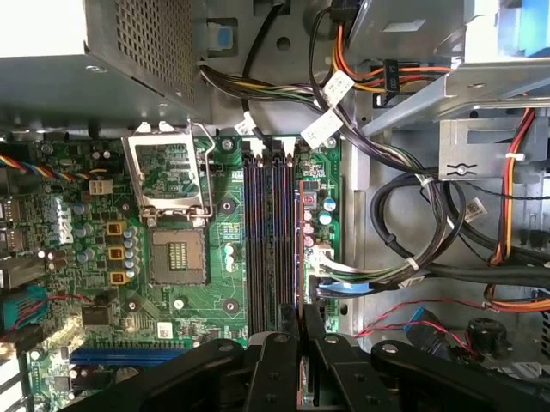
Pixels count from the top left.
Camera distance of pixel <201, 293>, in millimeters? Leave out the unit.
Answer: 251
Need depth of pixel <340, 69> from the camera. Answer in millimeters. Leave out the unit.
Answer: 199
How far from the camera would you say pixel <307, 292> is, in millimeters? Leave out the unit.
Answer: 240
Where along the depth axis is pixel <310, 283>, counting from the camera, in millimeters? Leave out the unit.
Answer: 237
